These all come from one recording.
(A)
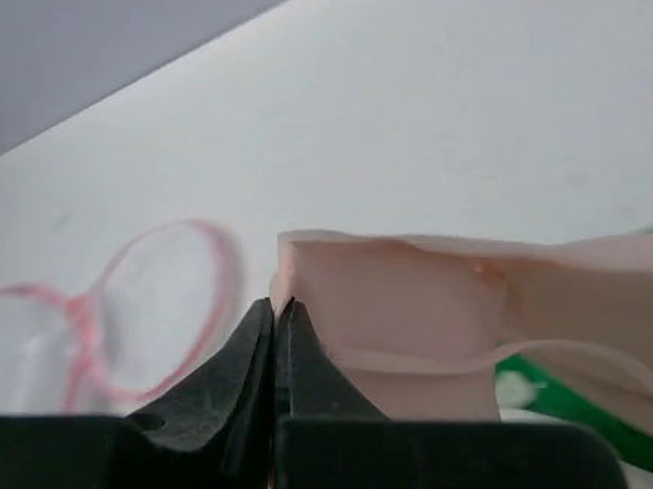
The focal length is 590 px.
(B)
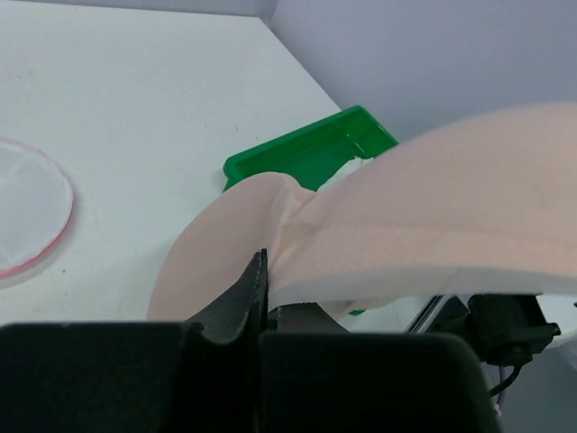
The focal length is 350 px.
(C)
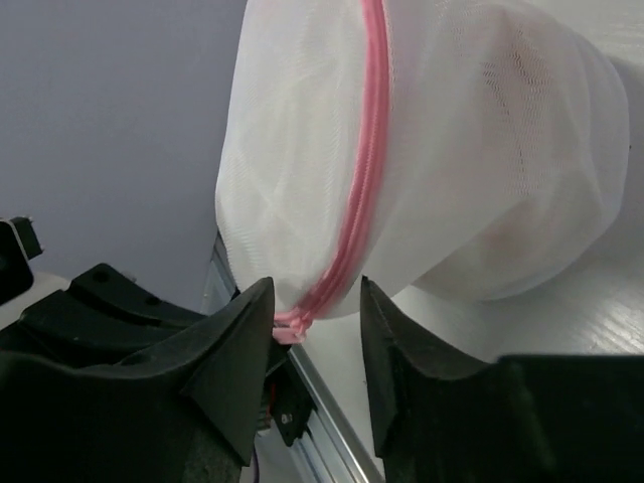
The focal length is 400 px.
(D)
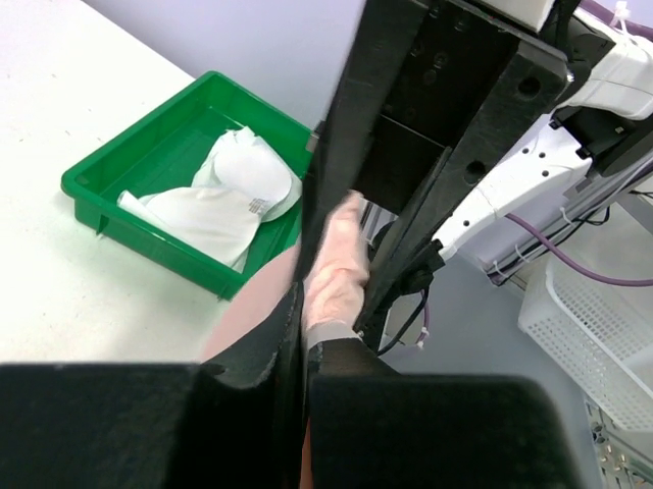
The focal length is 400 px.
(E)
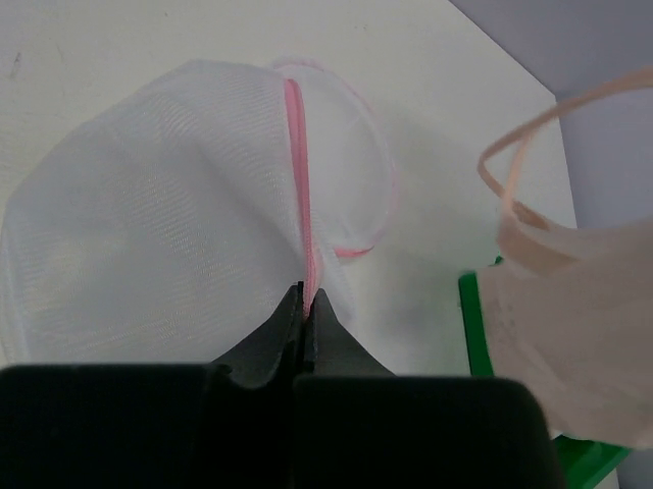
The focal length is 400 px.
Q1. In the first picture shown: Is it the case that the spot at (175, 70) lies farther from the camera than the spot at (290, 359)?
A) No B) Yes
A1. B

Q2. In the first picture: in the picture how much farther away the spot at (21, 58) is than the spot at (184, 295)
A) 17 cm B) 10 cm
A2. A

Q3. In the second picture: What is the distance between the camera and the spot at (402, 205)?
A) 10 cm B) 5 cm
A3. A

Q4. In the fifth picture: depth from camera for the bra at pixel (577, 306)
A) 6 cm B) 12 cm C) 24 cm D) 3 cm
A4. C

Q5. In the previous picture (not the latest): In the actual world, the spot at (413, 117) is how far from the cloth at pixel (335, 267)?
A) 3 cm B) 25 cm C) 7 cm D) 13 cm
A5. C

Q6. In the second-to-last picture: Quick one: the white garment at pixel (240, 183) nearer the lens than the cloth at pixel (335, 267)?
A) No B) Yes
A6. A

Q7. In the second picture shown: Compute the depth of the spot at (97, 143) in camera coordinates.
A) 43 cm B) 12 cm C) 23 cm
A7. A

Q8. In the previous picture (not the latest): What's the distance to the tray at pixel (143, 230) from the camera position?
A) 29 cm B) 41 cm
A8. B

